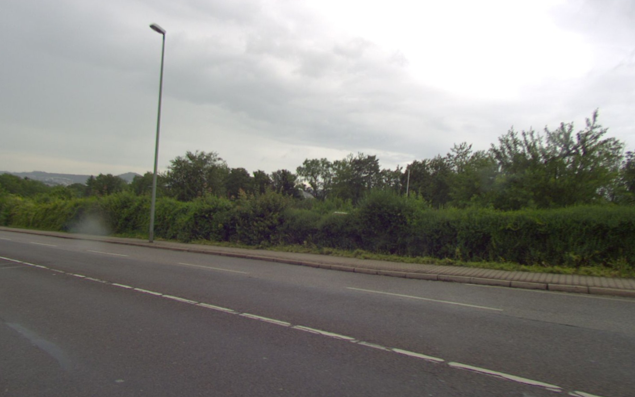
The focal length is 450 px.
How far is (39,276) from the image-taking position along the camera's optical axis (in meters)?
9.83

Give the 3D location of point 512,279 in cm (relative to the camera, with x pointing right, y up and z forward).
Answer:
(480, -195, 1118)

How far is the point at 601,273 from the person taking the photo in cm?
1146

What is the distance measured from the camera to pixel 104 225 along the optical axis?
87.2ft

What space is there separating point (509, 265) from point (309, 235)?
7459 millimetres

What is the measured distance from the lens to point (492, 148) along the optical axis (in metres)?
17.7

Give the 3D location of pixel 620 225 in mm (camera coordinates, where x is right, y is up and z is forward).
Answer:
(7833, -685, 11832)

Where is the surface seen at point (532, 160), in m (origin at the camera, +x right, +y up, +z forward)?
(8.33, 1.44, 17.61)

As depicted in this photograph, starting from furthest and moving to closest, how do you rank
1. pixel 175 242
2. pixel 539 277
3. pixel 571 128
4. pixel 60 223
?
1. pixel 60 223
2. pixel 175 242
3. pixel 571 128
4. pixel 539 277

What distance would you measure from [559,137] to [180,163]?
2187 centimetres

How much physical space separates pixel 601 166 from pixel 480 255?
18.6ft

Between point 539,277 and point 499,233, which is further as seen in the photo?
point 499,233

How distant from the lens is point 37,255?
1547cm

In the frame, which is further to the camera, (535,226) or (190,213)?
(190,213)

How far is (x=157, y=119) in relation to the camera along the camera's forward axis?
21307 millimetres

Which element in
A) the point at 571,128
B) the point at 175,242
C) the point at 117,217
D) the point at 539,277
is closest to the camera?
the point at 539,277

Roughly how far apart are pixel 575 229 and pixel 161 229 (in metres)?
18.8

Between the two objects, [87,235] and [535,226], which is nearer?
[535,226]

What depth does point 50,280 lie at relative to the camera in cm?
926

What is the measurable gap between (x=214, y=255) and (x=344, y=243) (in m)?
4.98

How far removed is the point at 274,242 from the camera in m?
18.3

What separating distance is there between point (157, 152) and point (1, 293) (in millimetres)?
14204

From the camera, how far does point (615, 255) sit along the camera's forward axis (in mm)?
12341
